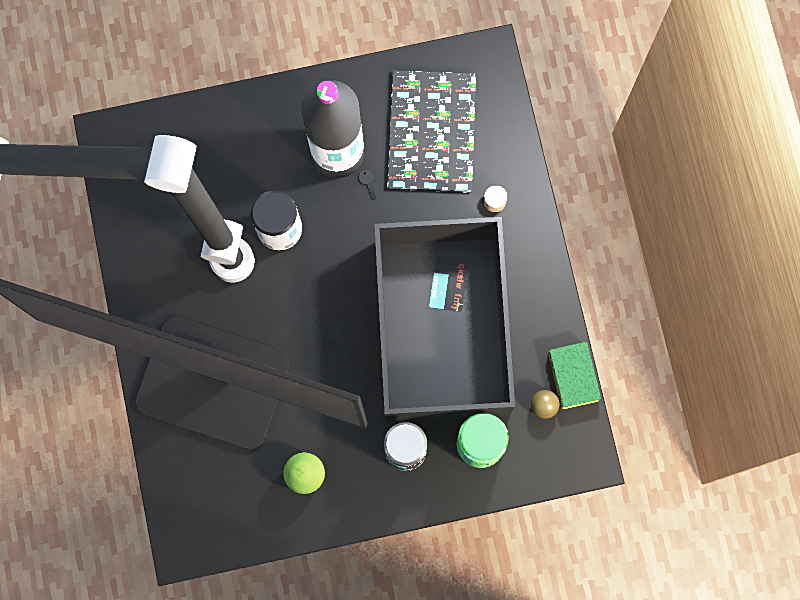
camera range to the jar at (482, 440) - 2.20 m.
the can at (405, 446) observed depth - 2.20 m.
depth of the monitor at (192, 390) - 2.33 m.
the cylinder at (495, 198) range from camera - 2.37 m.
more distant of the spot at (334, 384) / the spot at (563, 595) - The spot at (563, 595).
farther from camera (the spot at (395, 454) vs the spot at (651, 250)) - The spot at (651, 250).
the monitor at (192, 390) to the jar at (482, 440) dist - 0.48 m.
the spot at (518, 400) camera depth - 2.33 m.
